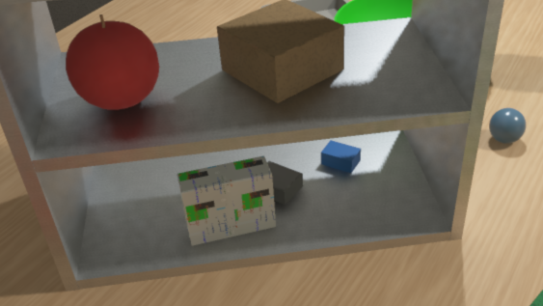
Operator: So how much further back is the ball at pixel column 507, row 125 than the box at pixel column 282, row 48, then (mm)? Return JSON.
Robot: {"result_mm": 171}
Operator: Looking at this photo, what's the depth of the spot at column 337, row 111 (mm)? Return JSON.
Robot: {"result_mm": 535}
Operator: how far apart the ball at pixel column 507, row 125 and the spot at column 142, row 161
Report lengths in mm. Return JSON.
Robot: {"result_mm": 401}
Operator: The spot at column 142, row 161: how much farther than the spot at column 306, row 239 (mm)? Return JSON.
Robot: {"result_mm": 112}
